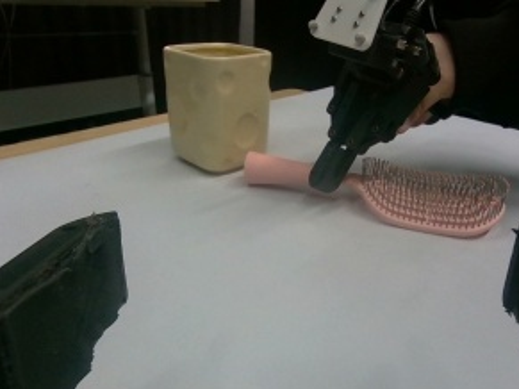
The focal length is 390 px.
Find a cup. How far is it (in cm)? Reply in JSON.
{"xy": [216, 72], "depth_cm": 32.8}
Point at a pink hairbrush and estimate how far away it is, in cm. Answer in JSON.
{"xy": [446, 204], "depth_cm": 33.2}
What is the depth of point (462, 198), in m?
0.34
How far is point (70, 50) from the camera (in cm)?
168.3
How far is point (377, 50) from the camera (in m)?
0.26
